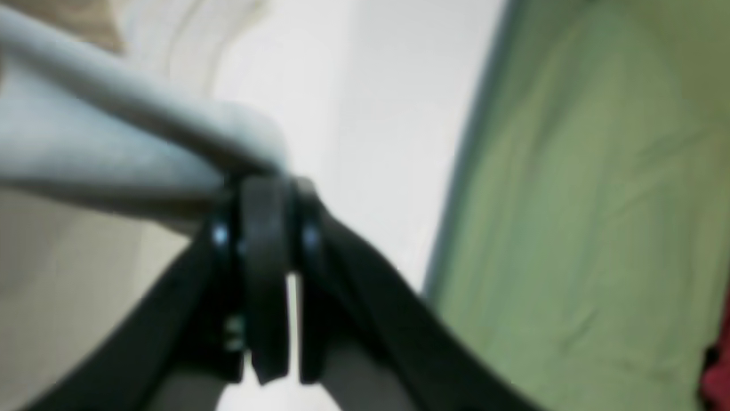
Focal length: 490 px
Which sits further from the lens, the pale green floor @ (x=604, y=221) or pixel (x=221, y=74)?
(1) pixel (x=221, y=74)
(2) the pale green floor @ (x=604, y=221)
(2)
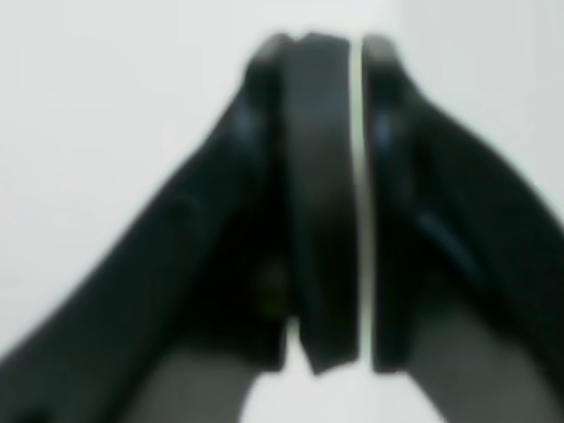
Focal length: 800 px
Which sits further from the lens, pixel (x=516, y=391) or pixel (x=332, y=22)?
(1) pixel (x=332, y=22)
(2) pixel (x=516, y=391)
(1)
